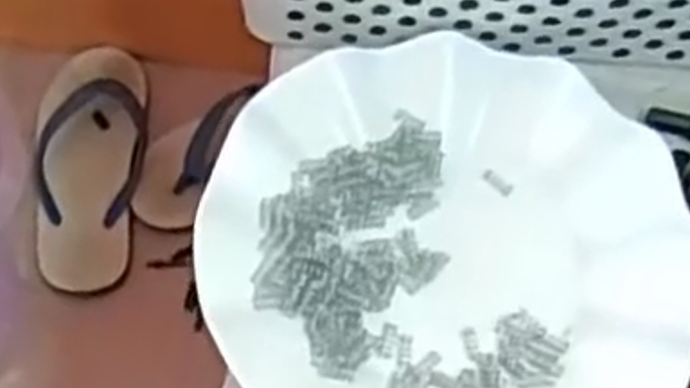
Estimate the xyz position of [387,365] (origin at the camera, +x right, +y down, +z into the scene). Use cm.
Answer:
(1.6, 6.3, 43.3)

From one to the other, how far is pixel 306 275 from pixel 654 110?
166 mm

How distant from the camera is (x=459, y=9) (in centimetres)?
47.2

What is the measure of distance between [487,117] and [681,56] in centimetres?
8.6

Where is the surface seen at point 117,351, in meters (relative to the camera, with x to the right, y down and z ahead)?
(-0.188, 0.130, 0.960)

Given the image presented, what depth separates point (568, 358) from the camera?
1.434 ft

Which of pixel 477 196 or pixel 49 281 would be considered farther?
pixel 49 281

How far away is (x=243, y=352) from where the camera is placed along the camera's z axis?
0.414m

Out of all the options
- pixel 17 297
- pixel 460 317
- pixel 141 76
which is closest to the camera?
pixel 460 317

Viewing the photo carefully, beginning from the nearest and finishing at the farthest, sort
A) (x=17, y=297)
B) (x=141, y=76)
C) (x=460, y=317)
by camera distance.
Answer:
1. (x=460, y=317)
2. (x=17, y=297)
3. (x=141, y=76)

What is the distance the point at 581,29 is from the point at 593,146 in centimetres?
4.8

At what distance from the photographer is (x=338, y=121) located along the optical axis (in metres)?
0.472

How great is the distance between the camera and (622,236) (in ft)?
1.498

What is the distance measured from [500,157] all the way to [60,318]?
575 mm

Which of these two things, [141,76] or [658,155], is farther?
[141,76]

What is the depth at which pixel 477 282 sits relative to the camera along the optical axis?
452mm

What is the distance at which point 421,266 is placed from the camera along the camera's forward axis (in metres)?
0.453

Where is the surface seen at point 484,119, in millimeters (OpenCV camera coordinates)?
(56, -30, 481)

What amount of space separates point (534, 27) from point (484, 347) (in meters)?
0.132

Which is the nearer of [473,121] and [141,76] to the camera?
[473,121]

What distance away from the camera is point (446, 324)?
44.4 cm

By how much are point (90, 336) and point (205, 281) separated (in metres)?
0.562

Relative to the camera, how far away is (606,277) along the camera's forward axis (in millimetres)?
450
